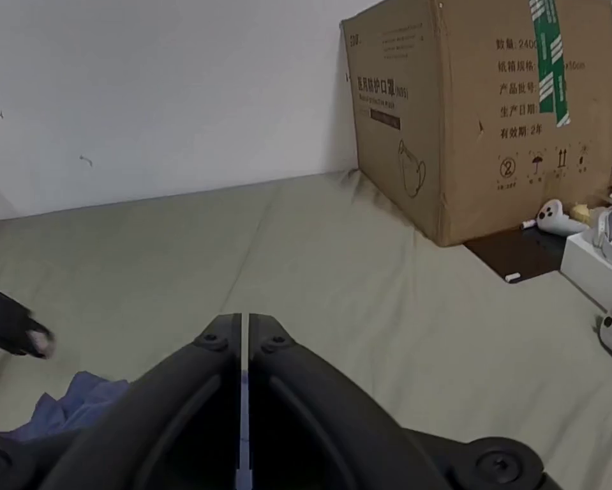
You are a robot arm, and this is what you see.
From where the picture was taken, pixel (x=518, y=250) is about 63.1 centimetres away.
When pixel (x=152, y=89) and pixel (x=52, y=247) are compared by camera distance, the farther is pixel (x=152, y=89).
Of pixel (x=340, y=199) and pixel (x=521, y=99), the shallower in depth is pixel (x=521, y=99).
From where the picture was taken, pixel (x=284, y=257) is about 70.8 centimetres away.
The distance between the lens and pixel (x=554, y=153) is 64.1 centimetres.
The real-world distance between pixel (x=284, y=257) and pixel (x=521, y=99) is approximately 55.1 centimetres.
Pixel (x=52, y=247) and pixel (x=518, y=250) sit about 108.5 centimetres from each other.
